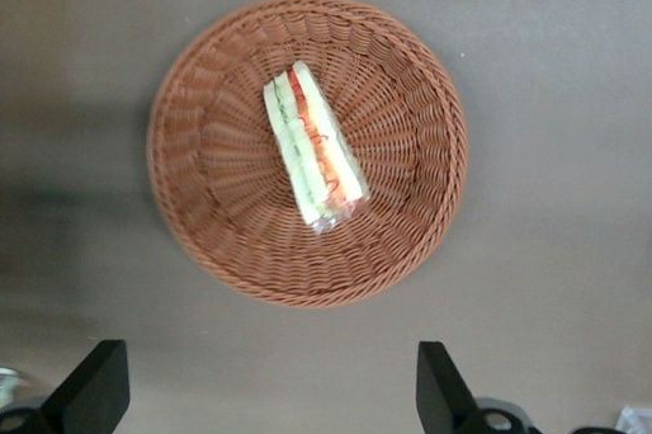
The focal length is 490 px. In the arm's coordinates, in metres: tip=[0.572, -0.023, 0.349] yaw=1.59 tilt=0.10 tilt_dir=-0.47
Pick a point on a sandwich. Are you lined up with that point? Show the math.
Sandwich: pixel (313, 146)
Where the gripper would land: (310, 180)
Error right in the picture ≈ 0.002 m
Error up in the picture ≈ 0.024 m
Picture right, in the arm's axes = (cos(yaw), sin(yaw)) = (cos(1.59), sin(1.59)) = (-0.019, 1.000)
Picture up, in the arm's axes = (-sin(yaw), cos(yaw)) = (-1.000, -0.019)
Move = error right × picture right + error up × picture up = 0.002 × (-0.019, 1.000) + 0.024 × (-1.000, -0.019) = (-0.024, 0.002) m
Goal = tip + move = (0.572, -0.023) + (-0.024, 0.002) = (0.548, -0.021) m
Distance to move = √((-0.024)² + 0.002²) = 0.024 m
Lined up (within 0.02 m)? 0.024 ≥ 0.02, so no
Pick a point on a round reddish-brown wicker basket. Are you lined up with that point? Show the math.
Round reddish-brown wicker basket: pixel (195, 198)
Where the gripper would land: (310, 180)
Error right in the picture ≈ -0.120 m
Error up in the picture ≈ -0.041 m
Picture right, in the arm's axes = (cos(yaw), sin(yaw)) = (cos(1.59), sin(1.59)) = (-0.019, 1.000)
Picture up, in the arm's axes = (-sin(yaw), cos(yaw)) = (-1.000, -0.019)
Move = error right × picture right + error up × picture up = -0.120 × (-0.019, 1.000) + (-0.041) × (-1.000, -0.019) = (0.043, -0.119) m
Goal = tip + move = (0.572, -0.023) + (0.043, -0.119) = (0.615, -0.142) m
Distance to move = √(0.043² + (-0.119)²) = 0.127 m
Lined up (within 0.02 m)? 0.127 ≥ 0.02, so no
